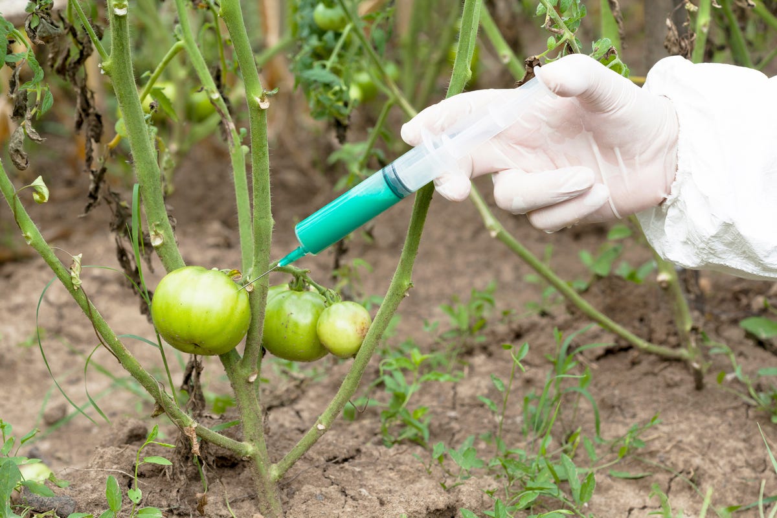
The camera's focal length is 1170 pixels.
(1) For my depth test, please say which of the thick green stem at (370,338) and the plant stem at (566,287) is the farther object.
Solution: The plant stem
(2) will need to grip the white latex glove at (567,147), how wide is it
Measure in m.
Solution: 0.10 m
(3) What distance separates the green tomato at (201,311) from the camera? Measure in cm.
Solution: 61 cm
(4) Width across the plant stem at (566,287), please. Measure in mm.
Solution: 8 mm
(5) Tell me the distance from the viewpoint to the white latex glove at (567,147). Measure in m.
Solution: 0.71 m
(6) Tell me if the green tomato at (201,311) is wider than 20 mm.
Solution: Yes
